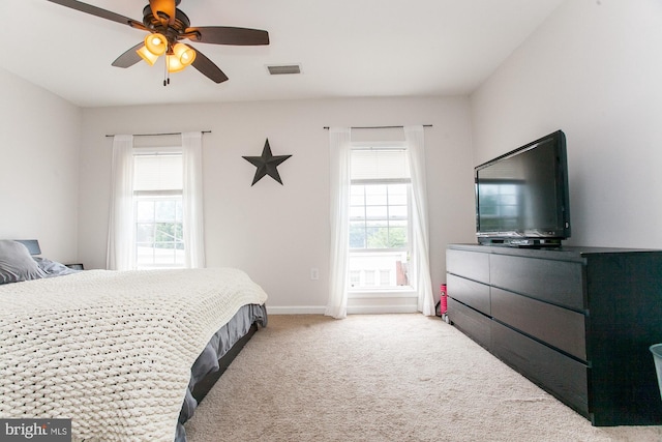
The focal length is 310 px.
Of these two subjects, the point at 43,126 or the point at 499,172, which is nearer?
the point at 499,172

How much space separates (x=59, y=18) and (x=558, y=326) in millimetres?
3819

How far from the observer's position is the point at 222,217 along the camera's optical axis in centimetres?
370

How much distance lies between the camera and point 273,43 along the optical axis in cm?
265

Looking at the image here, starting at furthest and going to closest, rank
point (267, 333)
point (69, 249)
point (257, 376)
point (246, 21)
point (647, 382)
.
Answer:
point (69, 249)
point (267, 333)
point (246, 21)
point (257, 376)
point (647, 382)

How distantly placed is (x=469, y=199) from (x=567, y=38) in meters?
1.79

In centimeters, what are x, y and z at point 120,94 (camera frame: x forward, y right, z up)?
(350, -235, 141)

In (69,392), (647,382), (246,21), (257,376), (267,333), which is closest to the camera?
(69,392)

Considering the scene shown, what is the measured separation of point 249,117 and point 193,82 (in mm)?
707

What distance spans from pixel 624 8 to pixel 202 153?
149 inches

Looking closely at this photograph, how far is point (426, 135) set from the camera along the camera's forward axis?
3.70 meters

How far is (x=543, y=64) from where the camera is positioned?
2.47 metres

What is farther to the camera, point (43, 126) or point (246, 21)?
point (43, 126)

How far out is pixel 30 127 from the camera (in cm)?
318

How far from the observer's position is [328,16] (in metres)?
2.33

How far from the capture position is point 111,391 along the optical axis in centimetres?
100

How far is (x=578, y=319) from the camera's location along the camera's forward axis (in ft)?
4.89

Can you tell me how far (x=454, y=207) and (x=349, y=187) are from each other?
1.26 m

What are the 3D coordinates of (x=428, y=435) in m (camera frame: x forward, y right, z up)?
(1.36, 0.43, -0.93)

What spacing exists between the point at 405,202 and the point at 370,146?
2.58 ft

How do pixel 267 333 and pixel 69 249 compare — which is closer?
pixel 267 333

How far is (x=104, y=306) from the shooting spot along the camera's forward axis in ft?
4.08

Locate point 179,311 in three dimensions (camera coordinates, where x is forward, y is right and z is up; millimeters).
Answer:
(1328, -643, -382)
